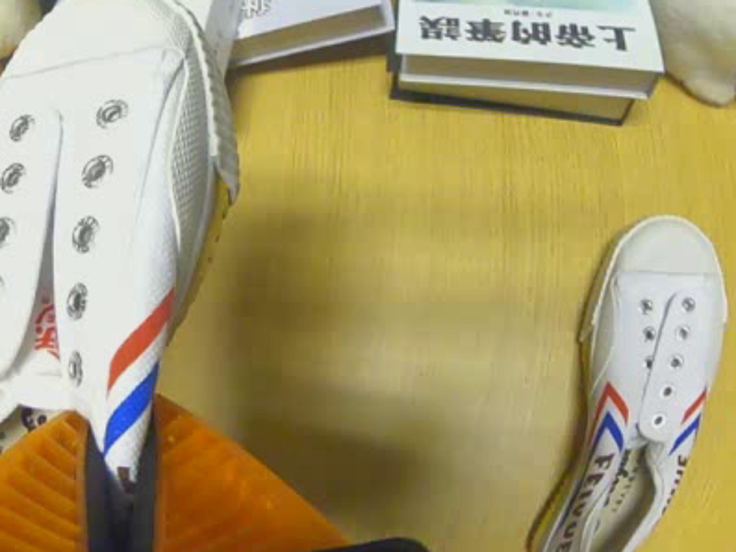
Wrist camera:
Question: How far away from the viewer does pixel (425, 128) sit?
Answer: That's 0.41 metres.

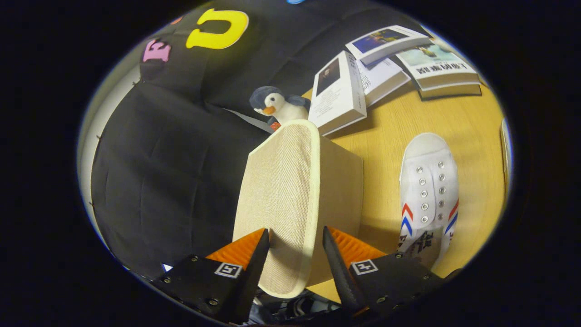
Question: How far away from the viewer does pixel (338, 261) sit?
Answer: That's 0.08 metres.

